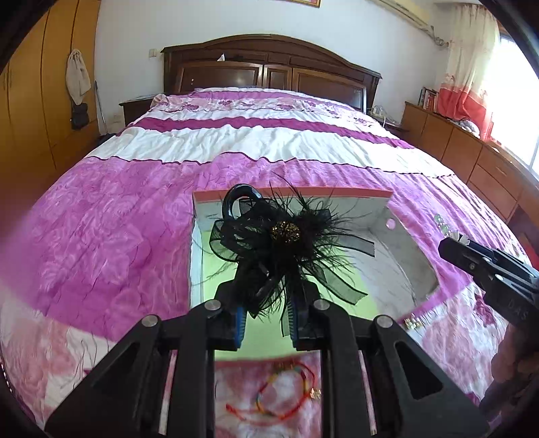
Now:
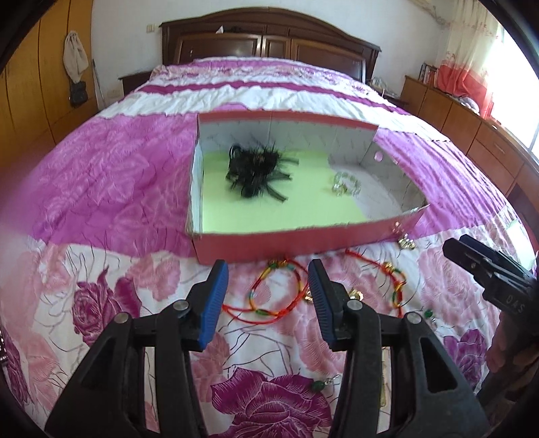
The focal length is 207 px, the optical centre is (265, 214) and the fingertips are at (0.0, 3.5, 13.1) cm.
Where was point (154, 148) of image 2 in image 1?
[148, 215]
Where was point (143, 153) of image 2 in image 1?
[136, 222]
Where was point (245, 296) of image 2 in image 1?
[252, 399]
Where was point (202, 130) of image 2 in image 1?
[199, 209]
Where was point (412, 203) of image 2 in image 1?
[423, 280]
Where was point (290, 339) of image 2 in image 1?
[295, 431]
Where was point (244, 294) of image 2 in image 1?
[251, 397]
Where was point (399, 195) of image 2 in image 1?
[409, 268]
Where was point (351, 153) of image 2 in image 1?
[361, 219]
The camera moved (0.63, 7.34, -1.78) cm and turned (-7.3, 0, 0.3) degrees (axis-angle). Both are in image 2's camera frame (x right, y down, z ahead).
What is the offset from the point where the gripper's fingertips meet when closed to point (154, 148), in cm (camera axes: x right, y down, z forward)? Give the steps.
In image 1: (148, 215)
Lens distortion: too large to triangulate
Estimated depth ≈ 27.6 cm
Right of the camera ≈ -17.2 cm
Down from the camera ≈ -10.3 cm
From the fingertips = (right, down, depth) - fingertips = (-17.2, -10.3, 27.6) - (0.0, 3.5, 13.1) = (-17.2, -13.8, 14.5) cm
Is that point where the fingertips would close? no
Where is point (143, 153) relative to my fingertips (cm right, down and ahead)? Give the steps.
In image 1: (136, 222)
Lens distortion: too large to triangulate
Estimated depth ≈ 26.5 cm
Right of the camera ≈ -18.6 cm
Down from the camera ≈ -9.3 cm
From the fingertips = (right, down, depth) - fingertips = (-18.6, -9.3, 26.5) - (0.0, 3.5, 13.1) = (-18.6, -12.8, 13.4) cm
Is that point where the fingertips would close? no
